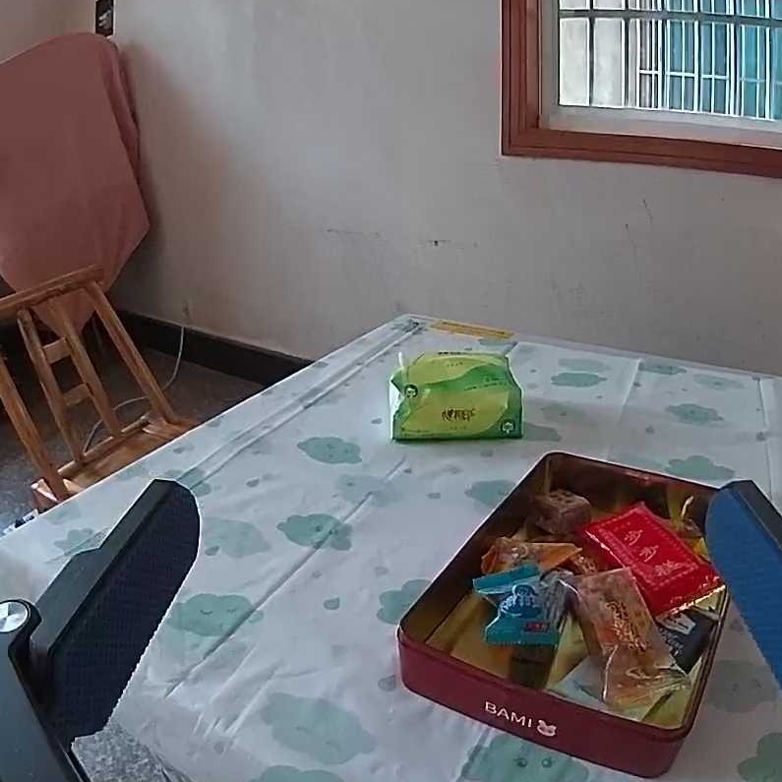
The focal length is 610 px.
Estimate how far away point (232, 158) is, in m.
1.96
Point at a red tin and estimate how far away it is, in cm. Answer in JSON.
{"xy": [536, 708], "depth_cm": 26.7}
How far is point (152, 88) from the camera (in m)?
2.07
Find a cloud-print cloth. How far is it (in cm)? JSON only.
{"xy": [299, 586], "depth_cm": 40.5}
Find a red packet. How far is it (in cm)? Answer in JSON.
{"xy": [647, 551], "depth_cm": 39.3}
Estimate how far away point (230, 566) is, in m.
0.42
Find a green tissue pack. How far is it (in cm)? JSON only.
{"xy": [456, 394], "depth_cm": 61.0}
